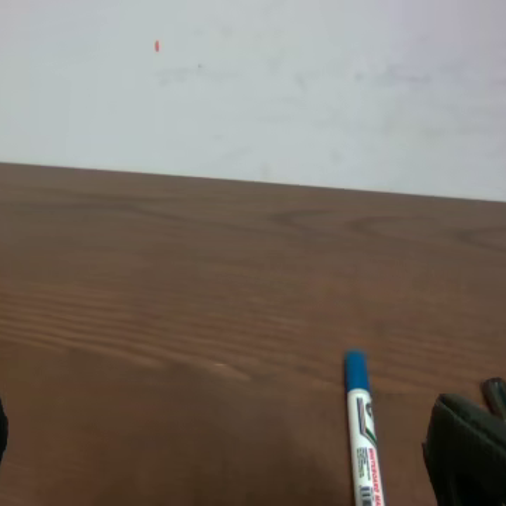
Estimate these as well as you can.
(1) If the blue-capped white marker at [364, 443] were dragged vertically to the bottom of the photo, would the bottom-left quarter contain it?
Solution: No.
(2) Suppose the black marker at [495, 388] is pushed on its right side, camera view. Does it slide toward the blue-capped white marker at [364, 443]?
Solution: Yes.
(3) When the black marker at [495, 388] is dragged toward the photo's centre, which side of it leads, right or left?
Solution: Left.
